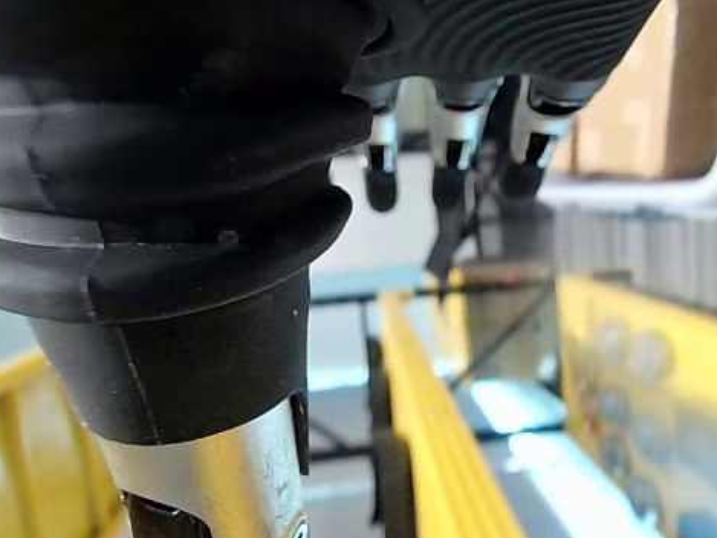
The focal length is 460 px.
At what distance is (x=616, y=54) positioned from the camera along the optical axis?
0.096 metres

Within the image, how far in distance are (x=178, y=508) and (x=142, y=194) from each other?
6.1 centimetres

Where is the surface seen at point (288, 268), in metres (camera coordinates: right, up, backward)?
(-0.010, 0.000, -0.064)

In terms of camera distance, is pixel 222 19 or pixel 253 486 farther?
pixel 253 486

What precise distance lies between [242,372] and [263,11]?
0.051 m

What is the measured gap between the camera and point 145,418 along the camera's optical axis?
71 millimetres

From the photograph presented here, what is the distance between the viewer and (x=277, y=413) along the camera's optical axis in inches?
3.34

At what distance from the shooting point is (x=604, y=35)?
3.57 inches

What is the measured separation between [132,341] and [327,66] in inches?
1.78

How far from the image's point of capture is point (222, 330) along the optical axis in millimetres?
67

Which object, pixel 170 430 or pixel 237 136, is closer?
pixel 237 136

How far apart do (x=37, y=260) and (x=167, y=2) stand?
0.033 metres

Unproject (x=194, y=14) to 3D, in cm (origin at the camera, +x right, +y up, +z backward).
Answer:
(-1.6, 2.5, -4.6)

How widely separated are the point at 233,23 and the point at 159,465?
0.068 meters

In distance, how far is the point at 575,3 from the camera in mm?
83

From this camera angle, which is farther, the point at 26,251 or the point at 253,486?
the point at 253,486

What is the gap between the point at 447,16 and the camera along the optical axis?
8.5cm

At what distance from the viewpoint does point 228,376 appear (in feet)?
0.240

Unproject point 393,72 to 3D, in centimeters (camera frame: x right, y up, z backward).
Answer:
(0.8, 4.4, -10.1)

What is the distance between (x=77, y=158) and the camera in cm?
4.8
